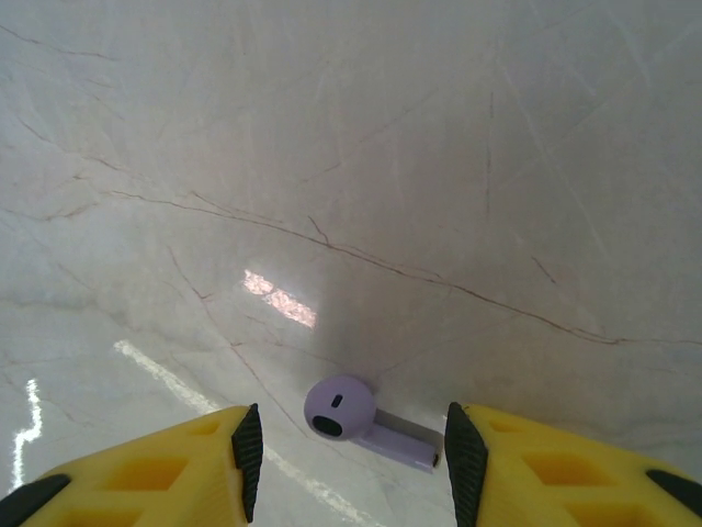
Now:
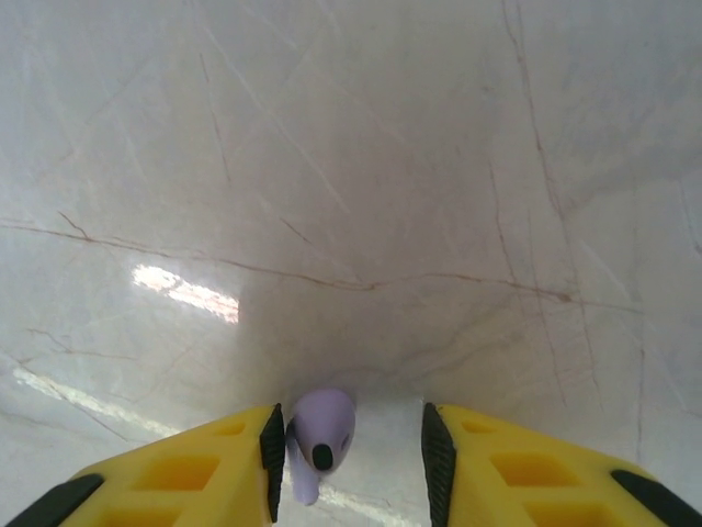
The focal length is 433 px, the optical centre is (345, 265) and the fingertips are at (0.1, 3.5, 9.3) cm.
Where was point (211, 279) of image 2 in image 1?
[440, 303]
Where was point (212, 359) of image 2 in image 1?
[418, 379]
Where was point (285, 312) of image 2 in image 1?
[509, 349]
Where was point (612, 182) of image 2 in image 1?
out of view
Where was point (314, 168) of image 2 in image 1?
[582, 213]
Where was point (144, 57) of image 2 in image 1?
[433, 89]
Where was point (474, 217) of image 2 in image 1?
out of view
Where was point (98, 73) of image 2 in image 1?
[384, 98]
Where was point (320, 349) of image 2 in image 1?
[538, 393]
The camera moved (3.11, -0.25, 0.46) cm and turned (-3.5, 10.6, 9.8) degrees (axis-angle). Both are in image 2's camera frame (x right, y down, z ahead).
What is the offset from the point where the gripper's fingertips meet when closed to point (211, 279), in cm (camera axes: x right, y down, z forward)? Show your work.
Match in image 1: (440, 303)
Lens distortion: small
Without the rotation = (440, 303) rotated by (3.5, -10.6, -9.8) degrees = (361, 266)
Shift in x = 361 − 211 = 150 px
Pixels from centre = 361 − 345 = 16 px
Depth = (focal length × move right − pixels from centre × move ahead) ÷ shift = (433 × 3.11 − 16 × 0.46) ÷ 150 = (1346.63 − 7.36) ÷ 150 = 1339.27 ÷ 150 = 8.9 cm
Right of the camera = (x − centre x) × depth ÷ focal length = (211 − 345) × 8.9 ÷ 433 = -2.8 cm
Down from the camera = (y − centre y) × depth ÷ focal length = (279 − 265) × 8.9 ÷ 433 = 0.3 cm
Offset = (right, down, depth) − fingertips = (-2.8, 0.3, 8.9) − (0.1, 3.5, 9.3) = (-2.9, -3.2, -0.4) cm
Is that point where the fingertips would close? no
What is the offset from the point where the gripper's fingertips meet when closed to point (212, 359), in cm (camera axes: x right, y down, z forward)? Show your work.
Match in image 1: (418, 379)
Lens distortion: small
Without the rotation = (418, 379) rotated by (3.5, -10.6, -9.8) degrees = (353, 343)
Shift in x = 353 − 212 = 141 px
Pixels from centre = 353 − 345 = 8 px
Depth = (focal length × move right − pixels from centre × move ahead) ÷ shift = (433 × 3.11 − 8 × 0.46) ÷ 141 = (1346.63 − 3.68) ÷ 141 = 1342.95 ÷ 141 = 9.5 cm
Right of the camera = (x − centre x) × depth ÷ focal length = (212 − 345) × 9.5 ÷ 433 = -2.9 cm
Down from the camera = (y − centre y) × depth ÷ focal length = (359 − 265) × 9.5 ÷ 433 = 2.1 cm
Offset = (right, down, depth) − fingertips = (-2.9, 2.1, 9.5) − (0.1, 3.5, 9.3) = (-3.0, -1.4, 0.2) cm
Is that point where the fingertips would close? maybe
